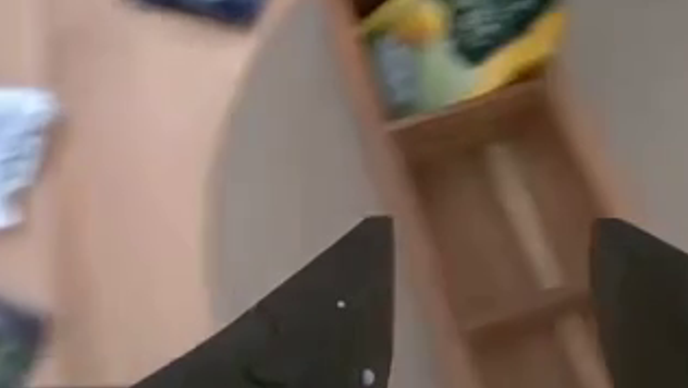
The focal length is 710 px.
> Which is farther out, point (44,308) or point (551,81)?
point (44,308)
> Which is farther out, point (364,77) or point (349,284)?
point (364,77)
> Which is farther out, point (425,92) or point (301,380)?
point (425,92)
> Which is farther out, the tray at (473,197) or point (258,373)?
the tray at (473,197)
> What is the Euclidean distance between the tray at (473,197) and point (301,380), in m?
0.239 metres
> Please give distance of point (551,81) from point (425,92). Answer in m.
0.050 metres
